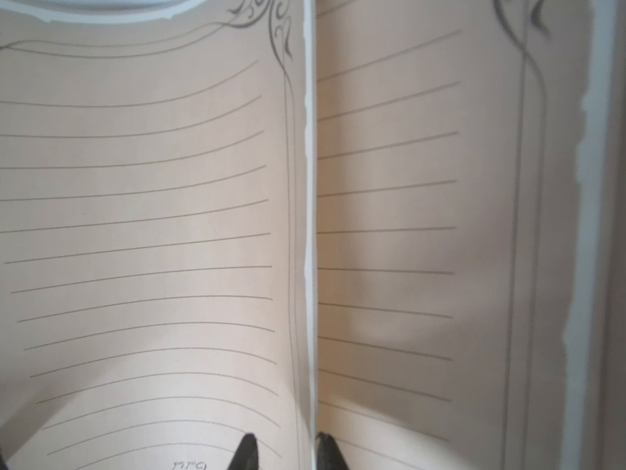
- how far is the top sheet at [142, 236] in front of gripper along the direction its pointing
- 63 mm
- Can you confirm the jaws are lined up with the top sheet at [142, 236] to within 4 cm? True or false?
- false
